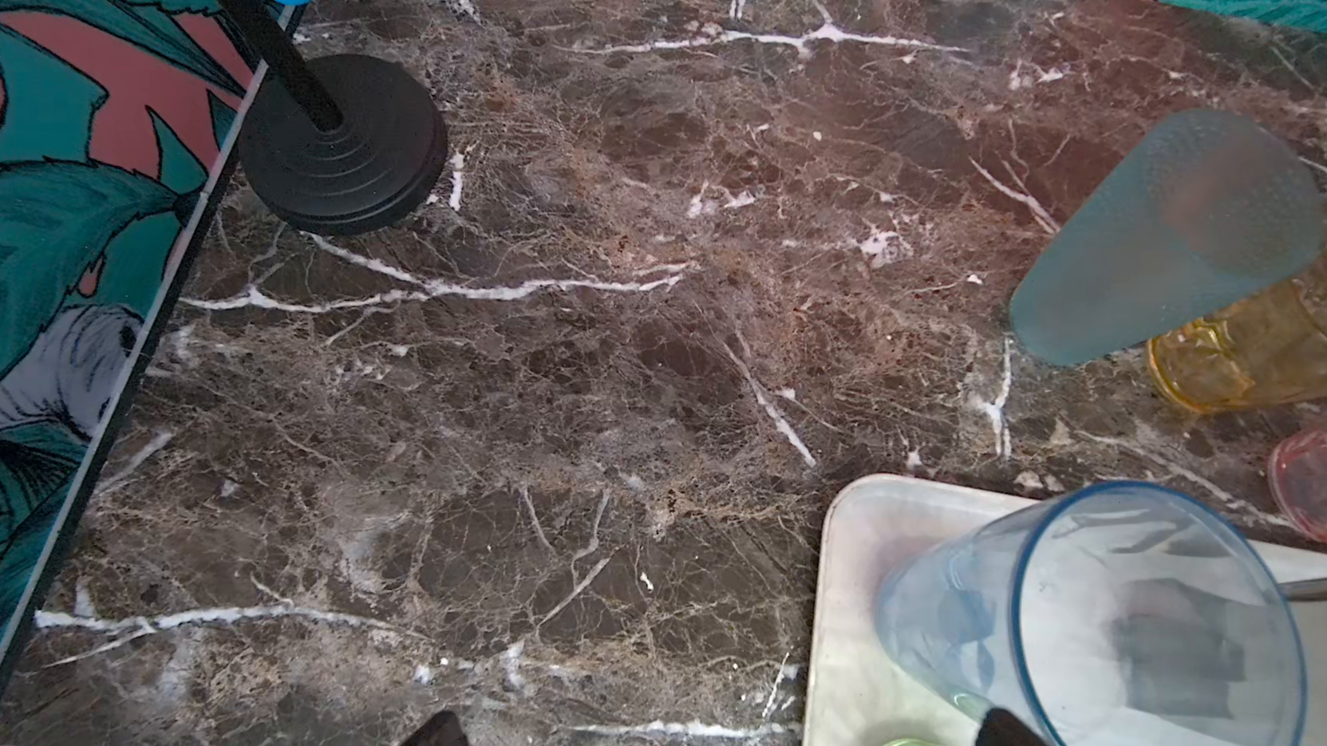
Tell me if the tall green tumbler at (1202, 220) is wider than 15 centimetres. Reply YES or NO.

NO

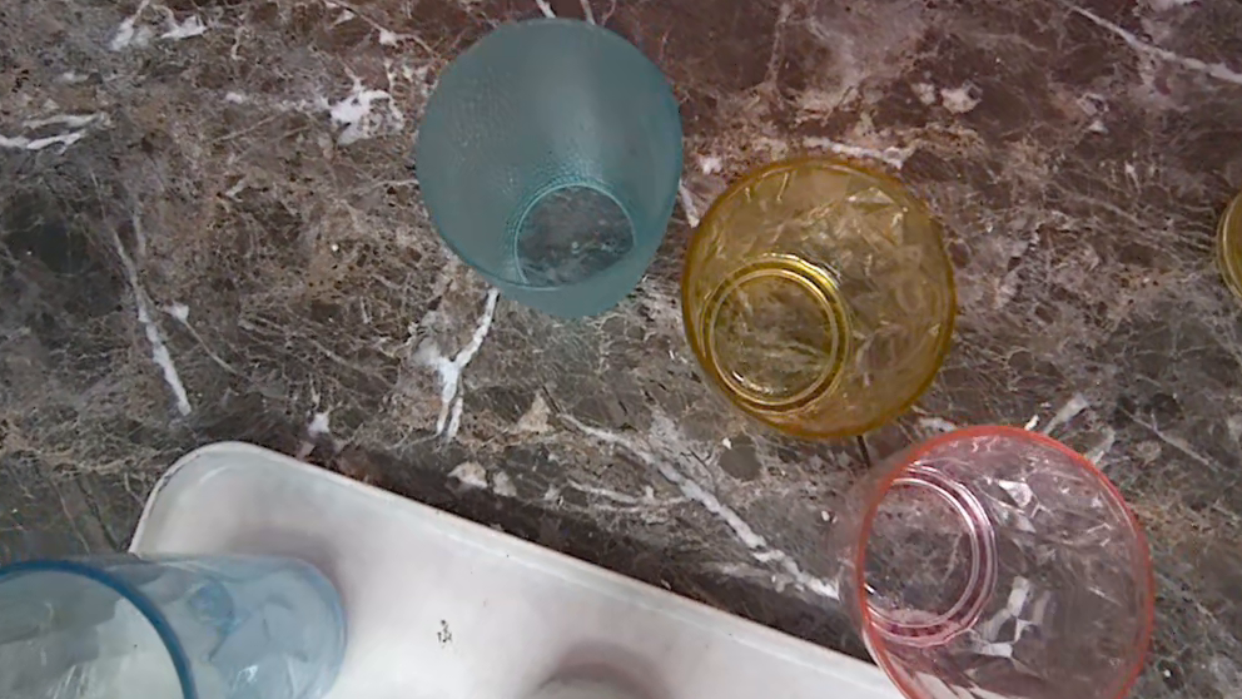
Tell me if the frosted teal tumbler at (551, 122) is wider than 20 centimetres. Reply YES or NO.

NO

